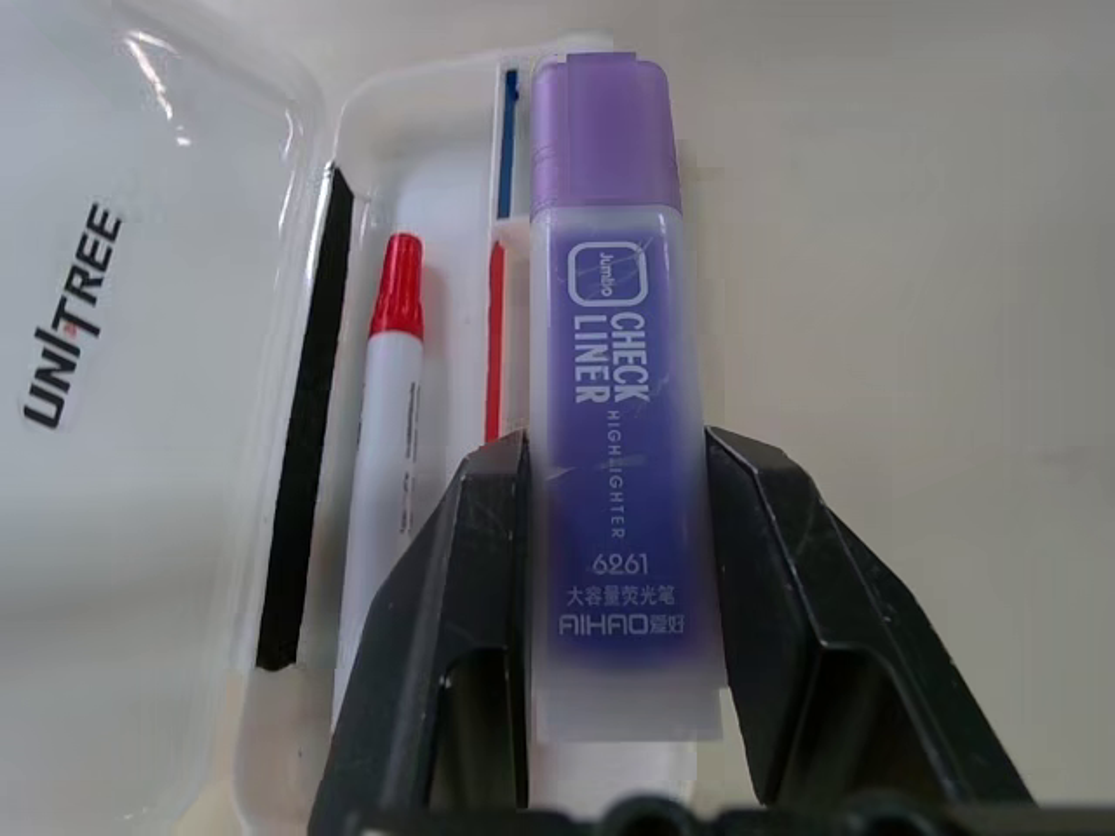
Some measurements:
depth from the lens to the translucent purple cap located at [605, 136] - 10.6 cm
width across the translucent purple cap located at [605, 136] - 2.2 cm
